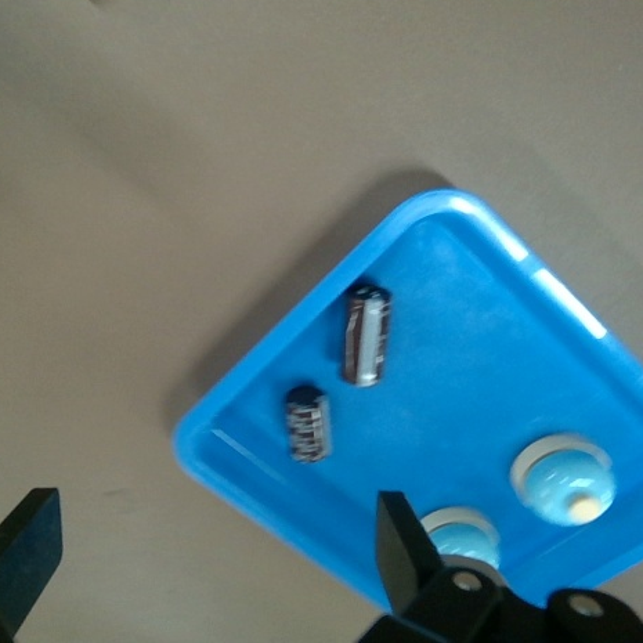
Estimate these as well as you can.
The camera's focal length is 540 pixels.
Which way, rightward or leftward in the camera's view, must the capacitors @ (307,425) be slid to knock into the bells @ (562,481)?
rightward
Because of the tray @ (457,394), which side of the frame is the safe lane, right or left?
left
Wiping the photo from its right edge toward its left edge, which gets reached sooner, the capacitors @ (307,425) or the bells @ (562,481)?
the bells
